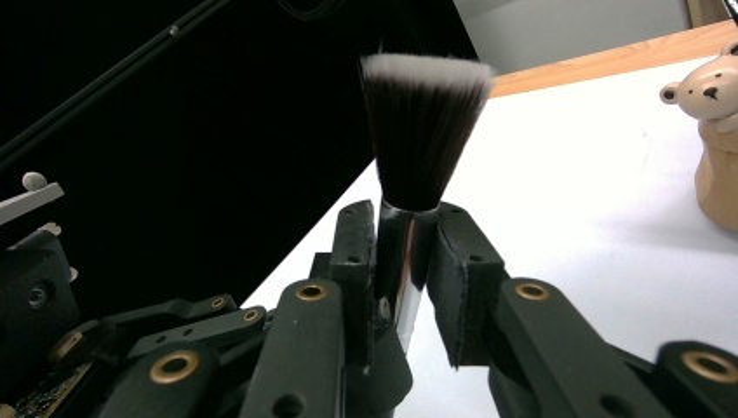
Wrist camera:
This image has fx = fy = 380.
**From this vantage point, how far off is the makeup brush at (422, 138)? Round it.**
3 in

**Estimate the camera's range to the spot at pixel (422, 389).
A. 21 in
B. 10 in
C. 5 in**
B

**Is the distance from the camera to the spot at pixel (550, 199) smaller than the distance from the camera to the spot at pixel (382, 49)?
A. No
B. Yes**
B

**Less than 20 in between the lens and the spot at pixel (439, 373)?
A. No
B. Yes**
B

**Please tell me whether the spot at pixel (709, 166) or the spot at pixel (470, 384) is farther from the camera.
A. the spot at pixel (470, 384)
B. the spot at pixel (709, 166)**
A

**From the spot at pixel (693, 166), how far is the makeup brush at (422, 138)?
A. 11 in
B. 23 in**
A

